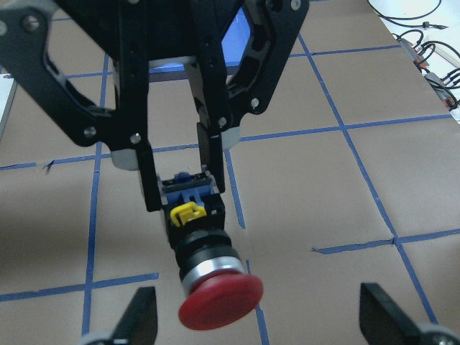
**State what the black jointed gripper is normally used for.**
It is used for grasping and holding objects.

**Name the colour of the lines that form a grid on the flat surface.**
Blue

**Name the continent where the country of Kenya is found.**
Africa

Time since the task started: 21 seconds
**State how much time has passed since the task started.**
21 seconds have passed since the task started.

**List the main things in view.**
Black gripper, red-ended object, lined surface, cables

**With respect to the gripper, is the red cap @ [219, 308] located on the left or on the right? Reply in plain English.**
For alignment with the red cap @ [219, 308], the direction of travel is left.

